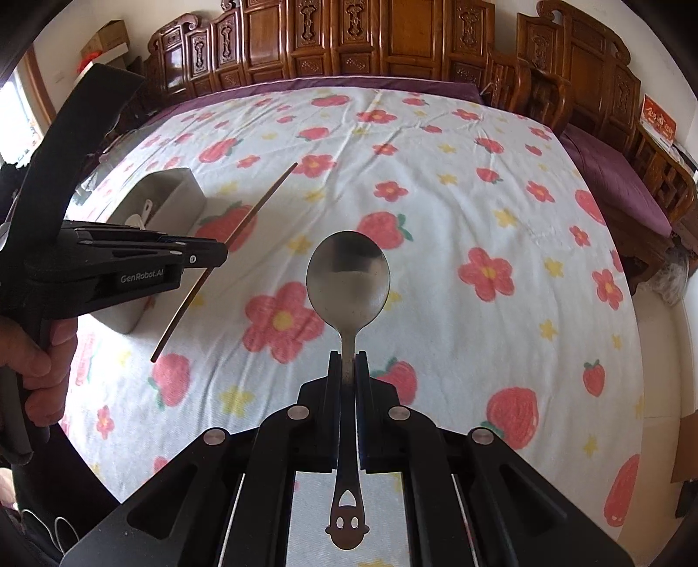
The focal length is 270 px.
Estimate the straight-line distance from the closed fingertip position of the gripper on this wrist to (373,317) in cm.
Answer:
2.9

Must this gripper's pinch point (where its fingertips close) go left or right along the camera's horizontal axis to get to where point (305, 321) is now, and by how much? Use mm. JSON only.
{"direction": "left", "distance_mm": 34}

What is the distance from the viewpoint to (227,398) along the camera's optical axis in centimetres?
18.1

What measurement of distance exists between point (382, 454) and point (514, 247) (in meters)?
0.247

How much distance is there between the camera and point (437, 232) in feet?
0.804

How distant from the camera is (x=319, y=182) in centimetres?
29.7

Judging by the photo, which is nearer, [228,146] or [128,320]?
[128,320]

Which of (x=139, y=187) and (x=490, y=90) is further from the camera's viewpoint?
(x=490, y=90)

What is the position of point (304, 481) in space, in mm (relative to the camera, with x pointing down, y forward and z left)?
(126, 149, 29)

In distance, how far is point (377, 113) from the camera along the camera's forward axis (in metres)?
0.396

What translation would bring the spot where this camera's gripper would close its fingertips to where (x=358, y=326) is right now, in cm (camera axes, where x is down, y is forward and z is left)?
(-2.0, 0.7, -0.4)

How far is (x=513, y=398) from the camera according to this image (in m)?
0.163

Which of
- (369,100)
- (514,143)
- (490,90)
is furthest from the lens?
(490,90)

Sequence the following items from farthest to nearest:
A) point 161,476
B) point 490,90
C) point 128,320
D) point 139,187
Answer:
point 490,90, point 139,187, point 128,320, point 161,476

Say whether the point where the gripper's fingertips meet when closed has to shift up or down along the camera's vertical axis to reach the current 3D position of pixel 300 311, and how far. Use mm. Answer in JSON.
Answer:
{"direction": "up", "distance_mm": 23}

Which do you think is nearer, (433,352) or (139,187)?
(433,352)

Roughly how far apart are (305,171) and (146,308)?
9.82 inches

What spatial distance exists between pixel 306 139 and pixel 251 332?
0.307 meters

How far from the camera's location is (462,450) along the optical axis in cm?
6.6

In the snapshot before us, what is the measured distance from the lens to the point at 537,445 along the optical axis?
0.141 m

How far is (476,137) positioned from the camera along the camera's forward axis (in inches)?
13.62

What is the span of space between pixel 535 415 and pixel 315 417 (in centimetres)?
17.9

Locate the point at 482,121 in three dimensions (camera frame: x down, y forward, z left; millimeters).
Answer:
(-329, 384, -255)

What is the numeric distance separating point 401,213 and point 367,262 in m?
0.148

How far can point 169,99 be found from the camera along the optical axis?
1.121 m

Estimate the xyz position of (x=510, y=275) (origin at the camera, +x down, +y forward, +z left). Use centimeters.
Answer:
(-1.7, 21.5, -15.0)

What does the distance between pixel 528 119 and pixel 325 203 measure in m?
0.543
